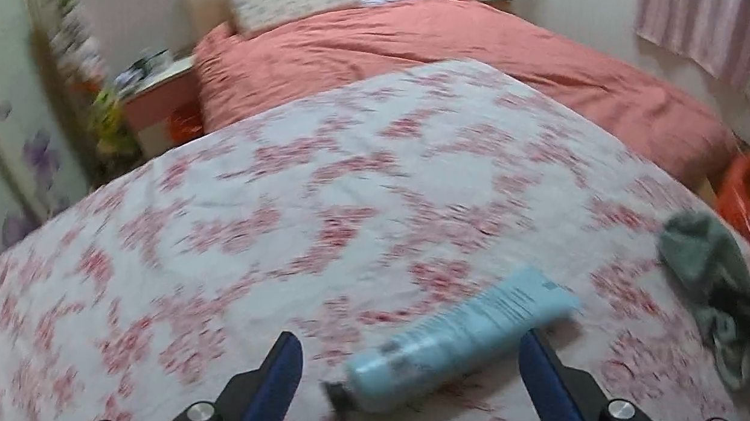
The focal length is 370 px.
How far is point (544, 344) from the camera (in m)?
0.098
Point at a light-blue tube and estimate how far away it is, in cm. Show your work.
Position in the image: (463, 329)
Edges: (435, 314), (465, 374)
Apparent size = sqrt((465 - 435)^2 + (374 - 314)^2) = 67 px
Real size: about 2.7 cm
Distance from the camera = focal length * real size / apparent size = 370 * 2.7 / 67 = 14.9 cm
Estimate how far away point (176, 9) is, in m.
1.326
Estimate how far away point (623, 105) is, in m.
0.849
